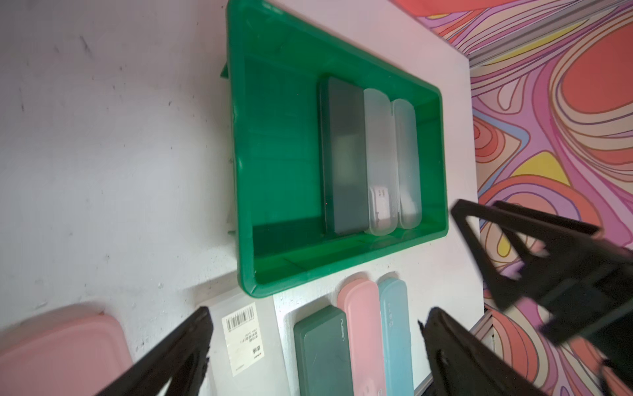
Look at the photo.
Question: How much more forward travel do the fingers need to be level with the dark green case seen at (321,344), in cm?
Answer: 10.3 cm.

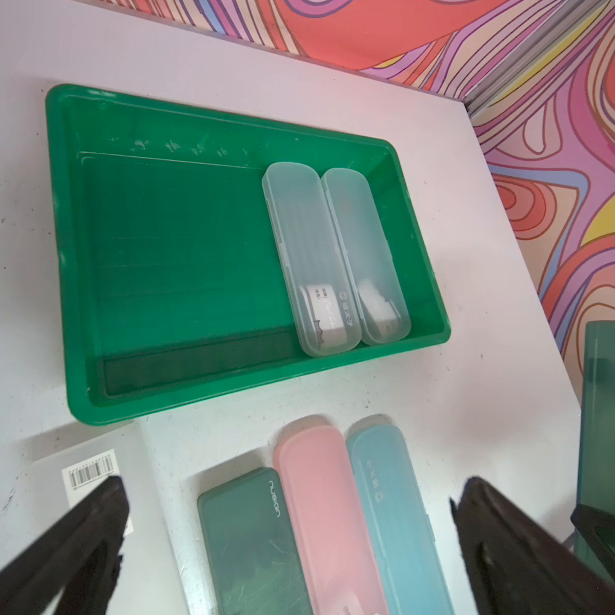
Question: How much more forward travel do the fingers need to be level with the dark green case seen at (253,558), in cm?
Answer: 9.4 cm.

